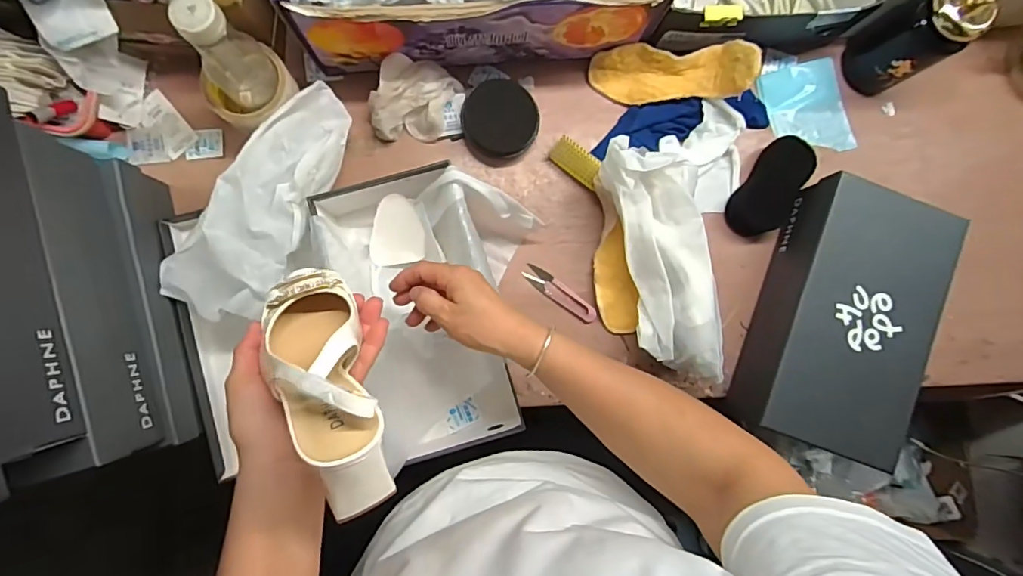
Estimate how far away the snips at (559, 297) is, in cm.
63.8
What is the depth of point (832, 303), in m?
0.550
